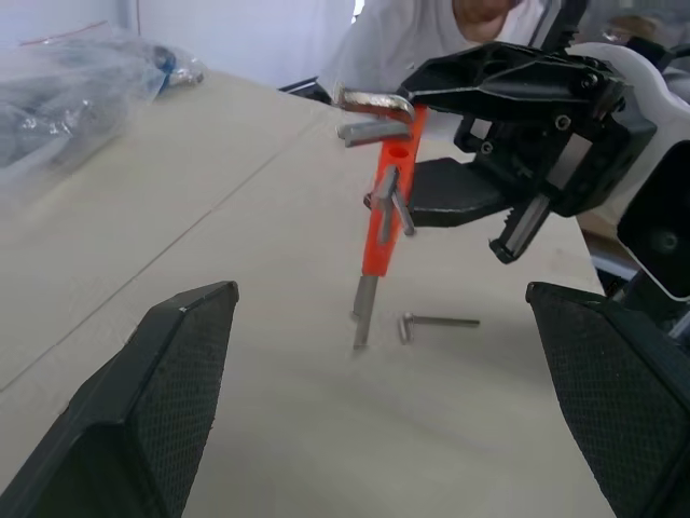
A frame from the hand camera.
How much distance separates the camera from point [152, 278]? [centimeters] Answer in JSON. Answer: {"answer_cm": 31}
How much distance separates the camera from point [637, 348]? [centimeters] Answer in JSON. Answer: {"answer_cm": 7}
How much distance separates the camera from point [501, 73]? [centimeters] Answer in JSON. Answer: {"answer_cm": 12}
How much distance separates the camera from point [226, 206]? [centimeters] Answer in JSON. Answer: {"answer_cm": 40}
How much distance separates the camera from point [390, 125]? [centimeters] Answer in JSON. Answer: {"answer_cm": 10}
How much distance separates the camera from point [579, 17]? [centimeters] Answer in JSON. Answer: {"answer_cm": 18}
